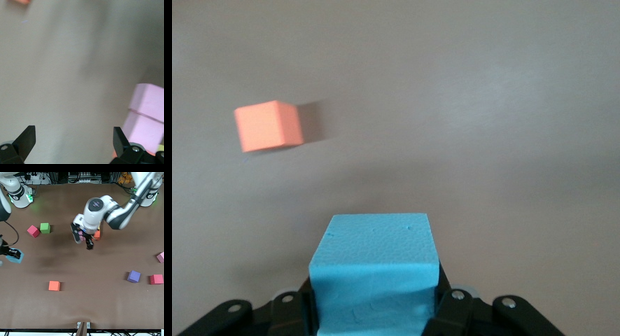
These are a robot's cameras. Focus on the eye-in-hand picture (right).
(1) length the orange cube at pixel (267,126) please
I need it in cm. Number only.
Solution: 8.6
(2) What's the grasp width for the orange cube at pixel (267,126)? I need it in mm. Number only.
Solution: 61
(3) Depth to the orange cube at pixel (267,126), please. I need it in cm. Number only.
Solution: 36.4
